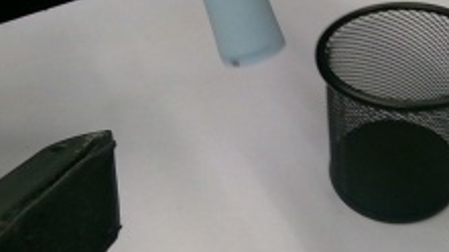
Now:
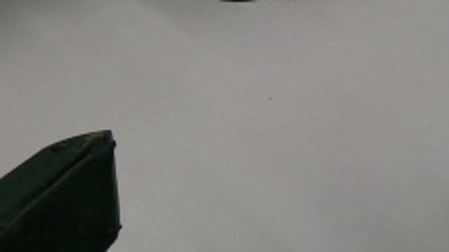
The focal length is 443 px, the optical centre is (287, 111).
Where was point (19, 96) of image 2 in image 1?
out of view
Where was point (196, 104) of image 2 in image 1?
out of view
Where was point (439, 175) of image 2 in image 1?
out of view
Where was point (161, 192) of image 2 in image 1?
out of view
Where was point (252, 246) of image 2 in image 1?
out of view
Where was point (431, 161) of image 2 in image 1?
out of view
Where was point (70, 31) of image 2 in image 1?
[184, 222]
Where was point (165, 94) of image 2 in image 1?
out of view
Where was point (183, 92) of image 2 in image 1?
out of view
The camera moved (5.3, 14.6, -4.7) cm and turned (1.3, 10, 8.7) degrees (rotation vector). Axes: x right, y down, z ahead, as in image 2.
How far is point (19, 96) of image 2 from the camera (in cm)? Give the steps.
In image 1: out of view, so can't triangulate
Estimated depth ≈ 26.3 cm
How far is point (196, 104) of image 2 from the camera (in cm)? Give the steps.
In image 1: out of view, so can't triangulate
Estimated depth ≈ 24.3 cm
